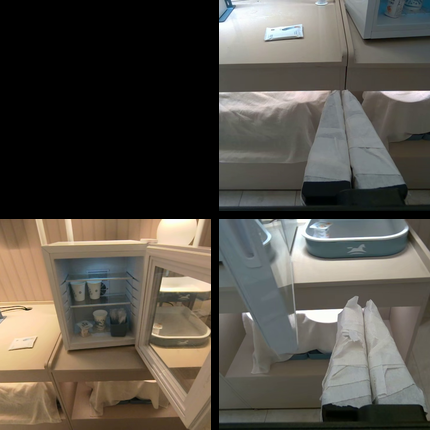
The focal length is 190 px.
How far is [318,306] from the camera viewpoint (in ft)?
1.871

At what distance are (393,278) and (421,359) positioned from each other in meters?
1.023

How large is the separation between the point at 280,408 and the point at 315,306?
0.862 metres

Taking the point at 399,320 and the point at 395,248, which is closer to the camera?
the point at 395,248

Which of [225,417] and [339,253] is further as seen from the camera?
[225,417]

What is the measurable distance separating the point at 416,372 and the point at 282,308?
1.230 metres

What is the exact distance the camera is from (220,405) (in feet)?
3.884

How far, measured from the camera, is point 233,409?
122.8cm

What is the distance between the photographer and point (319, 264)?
22.90 inches

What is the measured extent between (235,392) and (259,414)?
9.51 inches

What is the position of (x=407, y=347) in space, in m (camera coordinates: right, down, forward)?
(0.327, 0.089, 0.715)

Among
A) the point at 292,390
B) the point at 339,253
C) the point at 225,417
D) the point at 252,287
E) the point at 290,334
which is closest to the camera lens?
the point at 252,287

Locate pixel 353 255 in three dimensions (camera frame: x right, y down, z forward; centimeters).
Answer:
(9.2, -21.5, 58.7)

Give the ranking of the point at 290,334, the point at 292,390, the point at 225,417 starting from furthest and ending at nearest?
the point at 225,417 > the point at 292,390 > the point at 290,334

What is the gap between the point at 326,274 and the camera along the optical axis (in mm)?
539

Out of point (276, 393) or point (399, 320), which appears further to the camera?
point (276, 393)

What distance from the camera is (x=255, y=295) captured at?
0.808 ft

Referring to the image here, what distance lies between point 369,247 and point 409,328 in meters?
0.335

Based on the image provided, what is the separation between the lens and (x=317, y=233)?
63.2cm

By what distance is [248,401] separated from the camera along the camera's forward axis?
44.40 inches

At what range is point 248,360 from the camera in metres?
0.995

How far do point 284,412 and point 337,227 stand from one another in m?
1.042

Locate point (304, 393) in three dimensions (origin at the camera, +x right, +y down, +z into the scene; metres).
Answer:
(-0.105, 0.369, 1.024)
